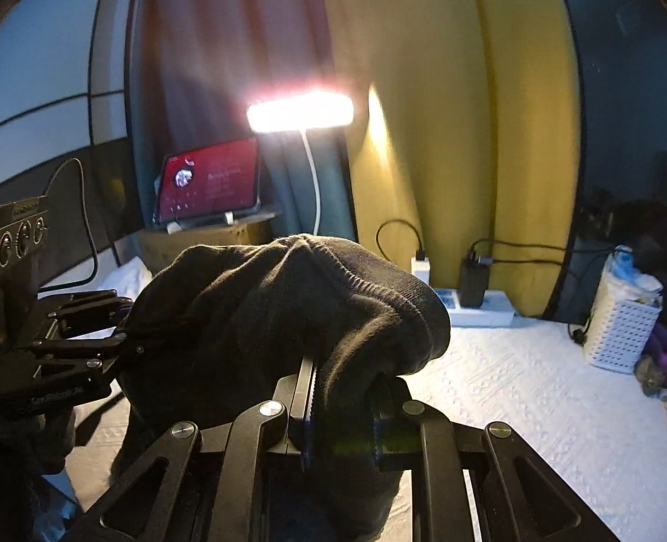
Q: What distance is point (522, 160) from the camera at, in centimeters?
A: 29.6 centimeters
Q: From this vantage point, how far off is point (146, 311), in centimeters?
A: 14.0 centimeters
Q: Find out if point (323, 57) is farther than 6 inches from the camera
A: yes
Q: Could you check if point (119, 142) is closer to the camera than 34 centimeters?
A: no
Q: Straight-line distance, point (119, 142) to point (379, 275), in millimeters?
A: 714 millimeters
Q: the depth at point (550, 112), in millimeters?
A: 224 millimeters
